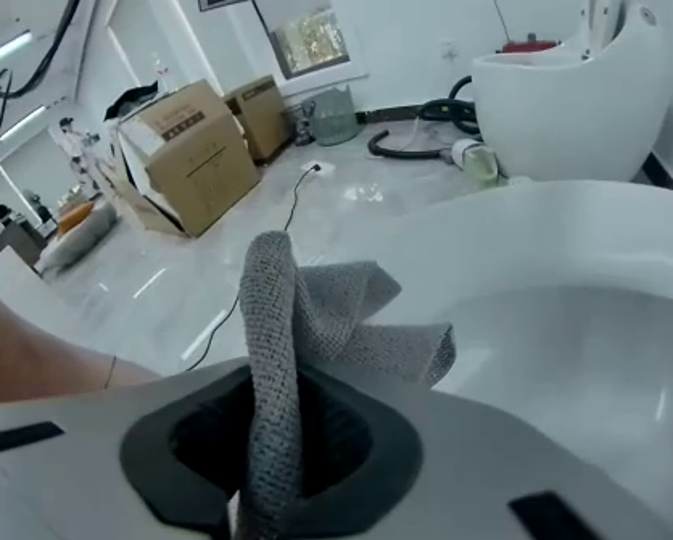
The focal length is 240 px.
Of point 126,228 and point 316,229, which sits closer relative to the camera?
point 316,229

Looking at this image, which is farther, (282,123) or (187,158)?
(282,123)

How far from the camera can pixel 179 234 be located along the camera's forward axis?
4.052ft

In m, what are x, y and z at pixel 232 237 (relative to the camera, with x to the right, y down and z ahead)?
(-0.502, -0.151, 1.109)

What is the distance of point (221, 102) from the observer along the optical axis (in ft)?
3.441

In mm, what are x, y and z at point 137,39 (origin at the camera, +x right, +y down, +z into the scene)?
(-2607, -3180, 1740)

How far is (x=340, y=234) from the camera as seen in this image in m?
0.936

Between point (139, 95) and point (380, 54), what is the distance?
152.0 centimetres

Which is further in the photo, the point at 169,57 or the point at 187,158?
the point at 169,57

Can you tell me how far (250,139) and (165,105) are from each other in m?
0.724

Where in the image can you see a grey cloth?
(277,353)

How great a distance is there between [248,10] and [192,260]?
226.7 centimetres

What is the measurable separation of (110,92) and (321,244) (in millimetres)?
5379

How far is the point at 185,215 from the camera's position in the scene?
3.503ft

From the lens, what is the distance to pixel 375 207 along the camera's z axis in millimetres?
987

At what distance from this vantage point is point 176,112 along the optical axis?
868mm

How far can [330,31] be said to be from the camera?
4.720ft

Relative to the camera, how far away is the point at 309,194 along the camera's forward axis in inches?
47.02
